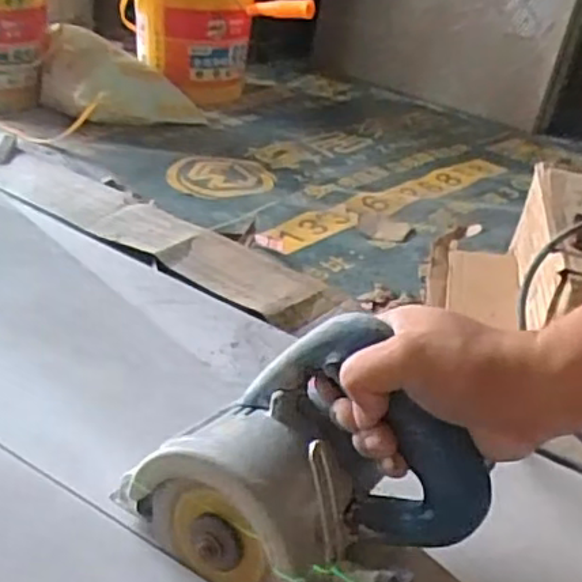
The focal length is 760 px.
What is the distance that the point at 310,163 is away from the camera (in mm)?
1249

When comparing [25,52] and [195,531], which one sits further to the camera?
[25,52]

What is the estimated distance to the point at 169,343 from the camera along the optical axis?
0.676 m

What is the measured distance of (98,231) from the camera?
0.940 m

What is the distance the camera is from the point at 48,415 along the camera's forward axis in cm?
55.4

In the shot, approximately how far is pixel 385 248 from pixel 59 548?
0.648m

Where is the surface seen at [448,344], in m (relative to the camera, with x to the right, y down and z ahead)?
(0.075, 0.026, 0.373)

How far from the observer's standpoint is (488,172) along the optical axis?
1293mm

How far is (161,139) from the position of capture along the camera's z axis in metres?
1.283

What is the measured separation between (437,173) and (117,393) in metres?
0.818

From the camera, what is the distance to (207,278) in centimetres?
85.5

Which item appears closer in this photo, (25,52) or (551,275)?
(551,275)

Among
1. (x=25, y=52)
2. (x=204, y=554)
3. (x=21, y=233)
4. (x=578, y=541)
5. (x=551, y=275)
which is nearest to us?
(x=204, y=554)

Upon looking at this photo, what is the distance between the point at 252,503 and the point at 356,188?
0.840 metres

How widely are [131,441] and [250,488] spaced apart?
0.171 metres

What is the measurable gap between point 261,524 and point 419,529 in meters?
0.087

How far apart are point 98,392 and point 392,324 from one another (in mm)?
276

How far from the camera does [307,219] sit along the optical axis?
1.045m

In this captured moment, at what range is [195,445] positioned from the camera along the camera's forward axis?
41.2 centimetres

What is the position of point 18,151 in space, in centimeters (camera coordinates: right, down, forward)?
(-40.6, -20.6, 112.6)

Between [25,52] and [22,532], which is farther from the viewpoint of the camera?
[25,52]

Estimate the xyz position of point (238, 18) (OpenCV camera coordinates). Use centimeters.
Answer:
(-9.5, -47.9, 138.3)

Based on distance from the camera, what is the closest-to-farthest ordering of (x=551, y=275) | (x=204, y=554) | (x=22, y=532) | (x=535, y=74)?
(x=204, y=554)
(x=22, y=532)
(x=551, y=275)
(x=535, y=74)
